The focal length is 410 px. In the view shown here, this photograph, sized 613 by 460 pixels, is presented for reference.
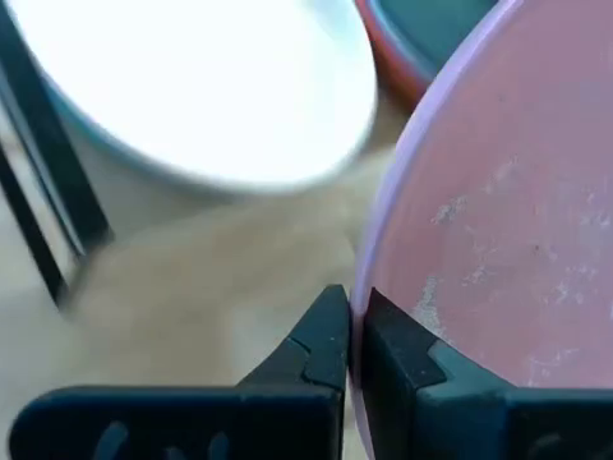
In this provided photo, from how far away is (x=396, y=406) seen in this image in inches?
2.72

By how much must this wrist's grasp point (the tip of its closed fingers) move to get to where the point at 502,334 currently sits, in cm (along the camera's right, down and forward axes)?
(4.9, 1.3, 2.0)

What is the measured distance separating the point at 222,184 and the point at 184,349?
181mm

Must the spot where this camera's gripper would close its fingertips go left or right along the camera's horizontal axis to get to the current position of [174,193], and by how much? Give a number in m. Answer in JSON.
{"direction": "left", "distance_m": 0.073}

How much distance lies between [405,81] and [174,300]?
231 millimetres

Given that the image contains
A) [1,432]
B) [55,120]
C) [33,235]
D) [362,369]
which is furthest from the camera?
[33,235]

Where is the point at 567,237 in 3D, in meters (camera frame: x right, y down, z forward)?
(0.082, 0.002, 0.127)

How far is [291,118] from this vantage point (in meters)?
0.23

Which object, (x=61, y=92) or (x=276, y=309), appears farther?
(x=276, y=309)

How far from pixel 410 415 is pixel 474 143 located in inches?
2.90

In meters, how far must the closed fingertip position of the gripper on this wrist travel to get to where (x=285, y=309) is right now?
0.27

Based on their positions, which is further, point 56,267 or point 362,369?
point 56,267

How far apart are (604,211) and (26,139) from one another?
18.8 cm

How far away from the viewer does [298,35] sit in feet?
0.83

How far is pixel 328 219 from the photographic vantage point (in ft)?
1.40

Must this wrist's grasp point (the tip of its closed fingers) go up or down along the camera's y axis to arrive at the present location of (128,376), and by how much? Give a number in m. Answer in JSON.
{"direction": "down", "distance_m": 0.083}

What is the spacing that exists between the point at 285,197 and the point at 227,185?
0.731 feet

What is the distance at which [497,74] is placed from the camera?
103 mm

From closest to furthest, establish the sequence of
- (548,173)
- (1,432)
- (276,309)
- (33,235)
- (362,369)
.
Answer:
(362,369), (548,173), (1,432), (33,235), (276,309)

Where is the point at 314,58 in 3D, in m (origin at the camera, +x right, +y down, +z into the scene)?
(0.005, -0.105, 0.253)

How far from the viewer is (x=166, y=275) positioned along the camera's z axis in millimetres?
324

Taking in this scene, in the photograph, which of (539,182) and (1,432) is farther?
(1,432)

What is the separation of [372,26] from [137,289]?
0.24 metres

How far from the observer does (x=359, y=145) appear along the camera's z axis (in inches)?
8.86

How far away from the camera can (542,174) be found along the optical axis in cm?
11.8

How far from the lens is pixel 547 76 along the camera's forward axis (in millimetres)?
108

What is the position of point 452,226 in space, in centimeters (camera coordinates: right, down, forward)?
(4.1, -0.1, 11.3)
